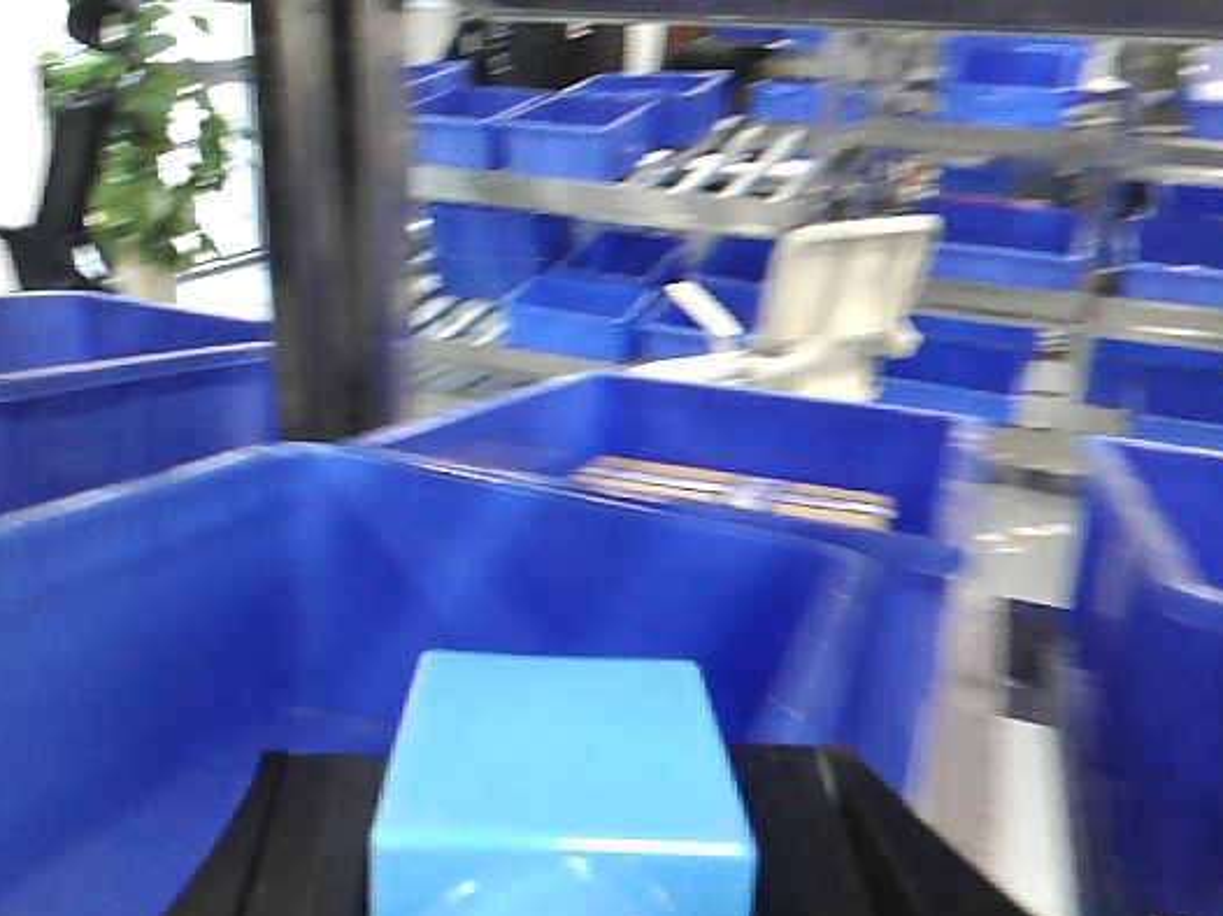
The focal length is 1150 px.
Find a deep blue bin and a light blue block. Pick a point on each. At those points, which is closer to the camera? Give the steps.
Deep blue bin: at (49, 691), depth ≈ 47.3 cm
Light blue block: at (561, 884), depth ≈ 9.0 cm
Depths: 9.0 < 47.3
Closer: light blue block
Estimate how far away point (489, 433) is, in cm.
80.6
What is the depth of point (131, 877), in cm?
49.6
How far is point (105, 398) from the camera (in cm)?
77.9
